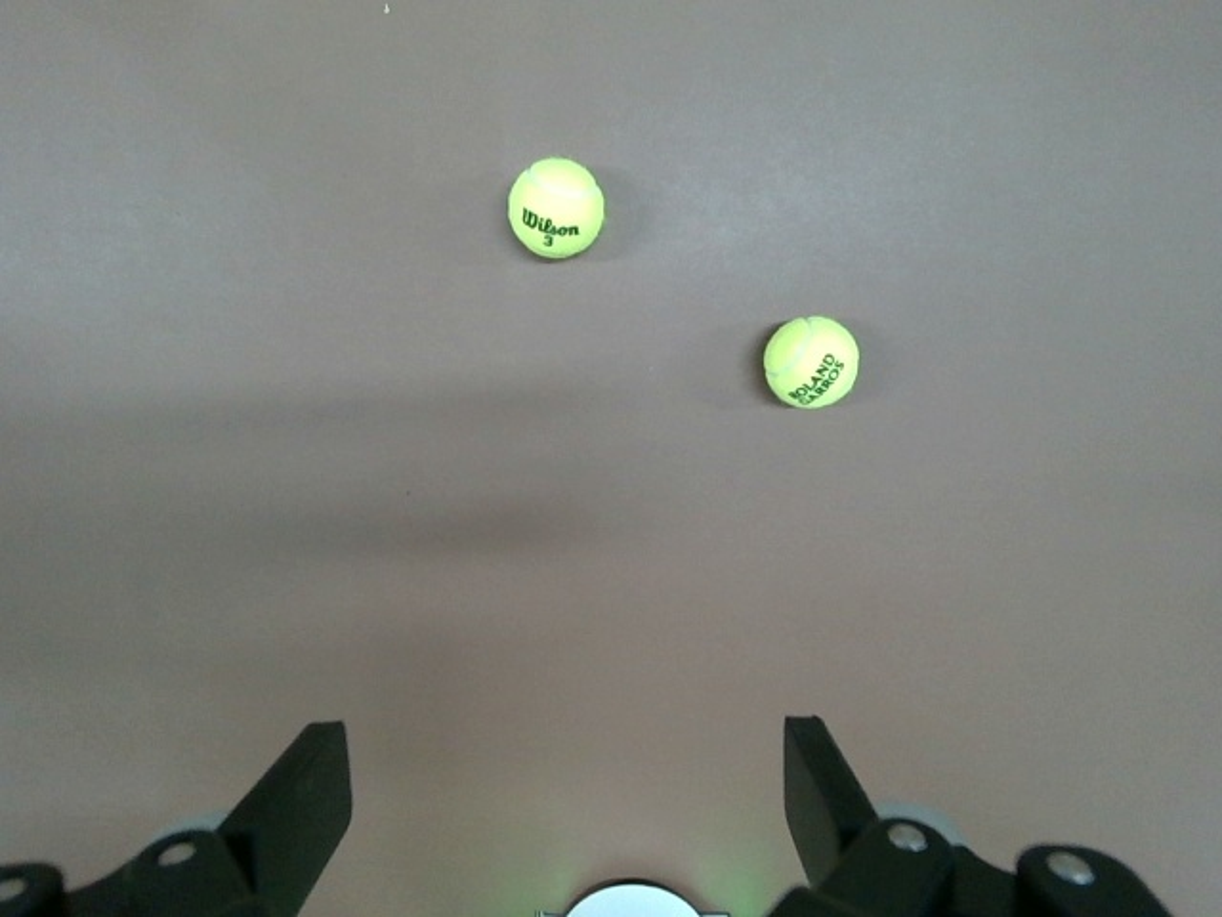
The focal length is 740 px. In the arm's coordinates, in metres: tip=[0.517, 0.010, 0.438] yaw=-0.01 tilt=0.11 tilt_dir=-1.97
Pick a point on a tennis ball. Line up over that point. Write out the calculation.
Tennis ball: at (554, 195)
Where the gripper would land: (620, 414)
Error right in the image ~ -0.042 m
Error up in the image ~ 0.161 m
Image right, in the arm's axes = (cos(yaw), sin(yaw)) = (cos(-0.01), sin(-0.01)) = (1.000, -0.010)
Image up, in the arm's axes = (-sin(yaw), cos(yaw)) = (0.010, 1.000)
Move = error right * image right + error up * image up = -0.042 * (1.000, -0.010) + 0.161 * (0.010, 1.000) = (-0.040, 0.161) m
Goal = tip + move = (0.517, 0.010) + (-0.040, 0.161) = (0.477, 0.171) m
Distance to move = sqrt((-0.040)**2 + 0.161**2) = 0.166 m
Lined up already (within 0.02 m)? 0.166 >= 0.02, so no
